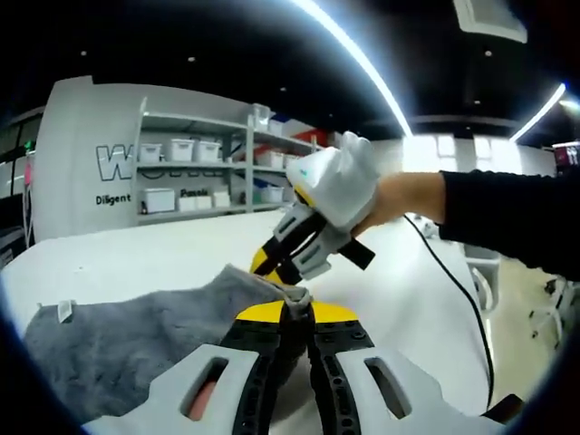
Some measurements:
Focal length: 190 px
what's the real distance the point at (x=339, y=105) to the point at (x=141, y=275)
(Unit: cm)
Somewhere around 461.0 centimetres.

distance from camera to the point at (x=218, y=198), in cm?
Roughly 250.0 centimetres.

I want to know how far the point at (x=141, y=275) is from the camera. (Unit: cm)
It's 27.3 centimetres away.

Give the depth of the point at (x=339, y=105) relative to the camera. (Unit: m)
About 3.791 metres.

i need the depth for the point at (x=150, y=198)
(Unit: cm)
About 177.3 centimetres from the camera.

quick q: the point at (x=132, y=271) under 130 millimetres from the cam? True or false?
False.

